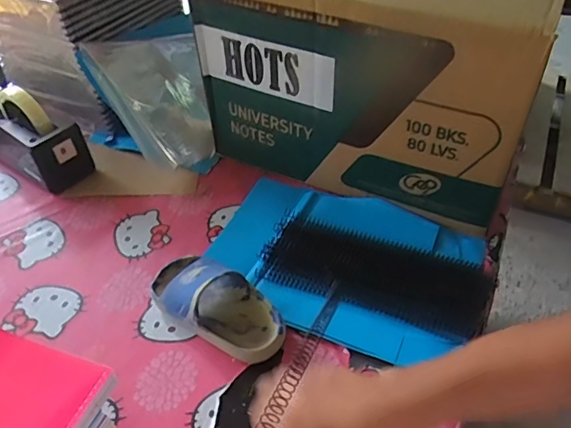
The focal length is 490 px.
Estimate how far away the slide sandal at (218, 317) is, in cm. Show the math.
Endpoints: (161, 269), (283, 344)
Actual span ≈ 16.6 cm
Span in the image = √((283 - 161)² + (344 - 269)²) = 143 px
Distance = focal length × actual span / span in the image = 490 × 16.6 / 143 = 56.9 cm
